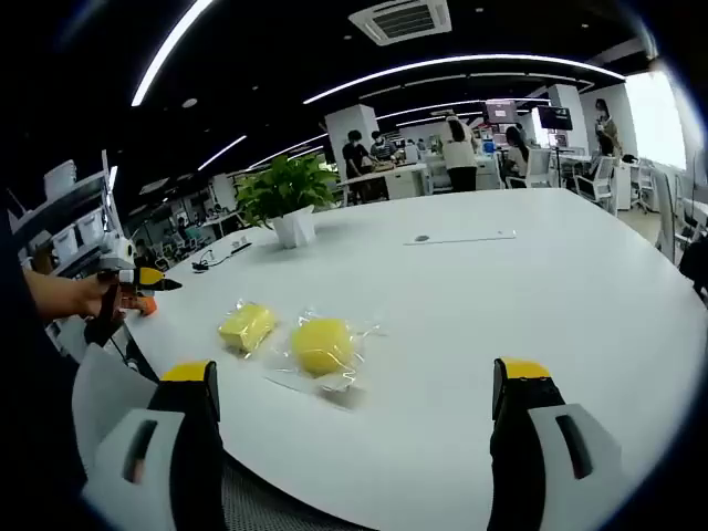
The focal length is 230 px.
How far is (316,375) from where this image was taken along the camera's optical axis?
0.904 feet

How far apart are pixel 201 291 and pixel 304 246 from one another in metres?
0.41

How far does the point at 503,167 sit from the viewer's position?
92.16 inches

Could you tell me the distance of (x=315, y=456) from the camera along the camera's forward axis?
0.17m

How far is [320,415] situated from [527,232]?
1.927 feet

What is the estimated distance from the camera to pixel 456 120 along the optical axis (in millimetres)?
2102

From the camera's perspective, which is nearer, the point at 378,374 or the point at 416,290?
the point at 378,374

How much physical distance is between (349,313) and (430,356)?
0.17 m

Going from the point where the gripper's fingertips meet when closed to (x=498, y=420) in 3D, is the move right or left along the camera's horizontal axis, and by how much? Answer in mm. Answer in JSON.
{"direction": "right", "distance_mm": 43}

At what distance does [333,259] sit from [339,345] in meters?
0.37

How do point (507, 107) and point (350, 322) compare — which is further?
point (507, 107)

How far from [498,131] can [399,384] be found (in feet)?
11.67

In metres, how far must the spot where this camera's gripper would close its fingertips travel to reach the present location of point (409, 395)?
0.14

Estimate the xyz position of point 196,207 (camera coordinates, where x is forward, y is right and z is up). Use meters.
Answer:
(5.141, -4.342, 1.463)

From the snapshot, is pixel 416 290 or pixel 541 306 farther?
pixel 416 290

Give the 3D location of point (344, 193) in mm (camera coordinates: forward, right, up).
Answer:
(4051, -206, 1221)

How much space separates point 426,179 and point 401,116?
362.4 centimetres

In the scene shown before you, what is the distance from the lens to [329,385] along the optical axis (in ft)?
0.80

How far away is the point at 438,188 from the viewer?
120.18 inches

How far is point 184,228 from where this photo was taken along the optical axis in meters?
4.93

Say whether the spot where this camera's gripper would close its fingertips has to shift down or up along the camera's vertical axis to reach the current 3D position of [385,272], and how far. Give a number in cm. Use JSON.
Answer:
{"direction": "up", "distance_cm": 3.1}

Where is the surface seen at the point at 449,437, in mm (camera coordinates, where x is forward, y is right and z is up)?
(157, 87, -164)

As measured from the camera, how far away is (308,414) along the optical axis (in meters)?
0.22

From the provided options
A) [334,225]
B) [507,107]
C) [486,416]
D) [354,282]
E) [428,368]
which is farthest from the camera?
[507,107]

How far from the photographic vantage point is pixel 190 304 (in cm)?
59.6

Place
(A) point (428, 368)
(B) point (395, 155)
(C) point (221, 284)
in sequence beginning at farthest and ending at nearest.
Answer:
1. (B) point (395, 155)
2. (C) point (221, 284)
3. (A) point (428, 368)

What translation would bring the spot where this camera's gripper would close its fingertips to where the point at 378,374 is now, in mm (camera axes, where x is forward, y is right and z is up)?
(129, 16, -81)
